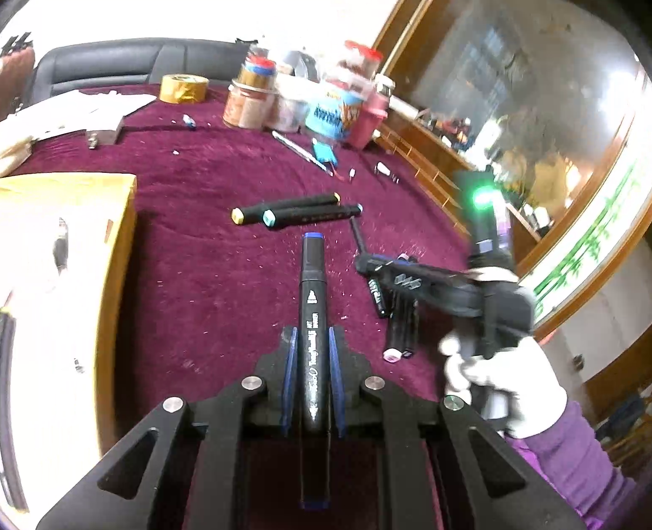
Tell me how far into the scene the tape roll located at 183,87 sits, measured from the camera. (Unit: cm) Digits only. 37.3
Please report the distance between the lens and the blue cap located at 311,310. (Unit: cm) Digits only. 13.0
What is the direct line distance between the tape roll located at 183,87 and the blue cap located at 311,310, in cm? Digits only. 52.9
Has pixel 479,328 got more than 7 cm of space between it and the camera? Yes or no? Yes
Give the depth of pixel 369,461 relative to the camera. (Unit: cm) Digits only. 14.3
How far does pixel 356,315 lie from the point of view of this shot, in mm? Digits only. 231
